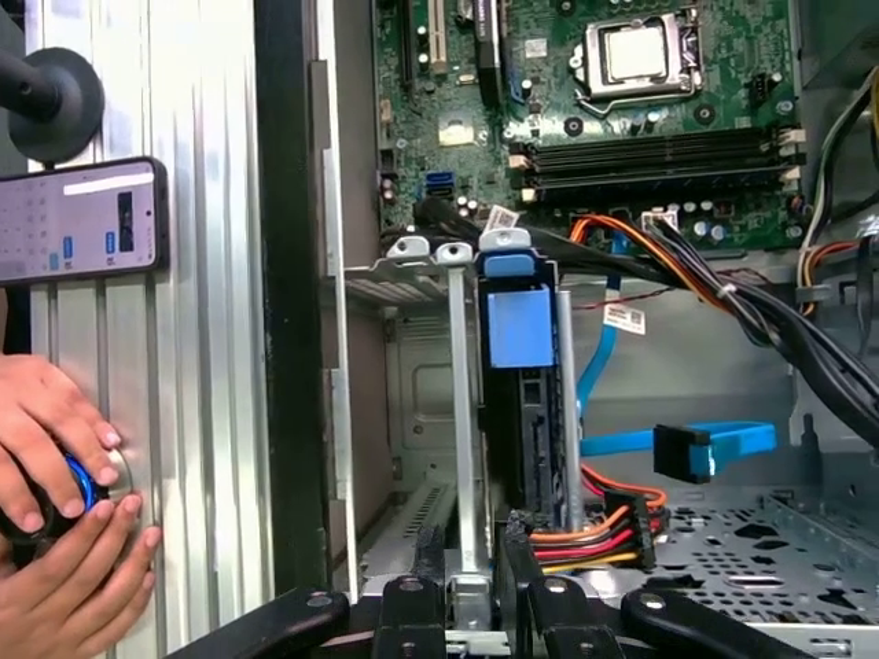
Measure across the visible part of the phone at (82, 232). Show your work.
Physical size ≈ 7.8 cm
Edges: (76, 167), (87, 276)
Size in the image = √((87 − 76)² + (276 − 167)²) = 110 px
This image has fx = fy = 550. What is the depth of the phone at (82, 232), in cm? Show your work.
Depth = focal length × physical size ÷ size in the image = 550 × 7.8 ÷ 110 = 39.0 cm
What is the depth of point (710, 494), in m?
0.32
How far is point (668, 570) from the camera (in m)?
0.24
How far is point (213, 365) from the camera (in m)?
0.37
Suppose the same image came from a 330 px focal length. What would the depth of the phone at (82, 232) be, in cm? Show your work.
Depth = focal length × physical size ÷ size in the image = 330 × 7.8 ÷ 110 = 23.4 cm
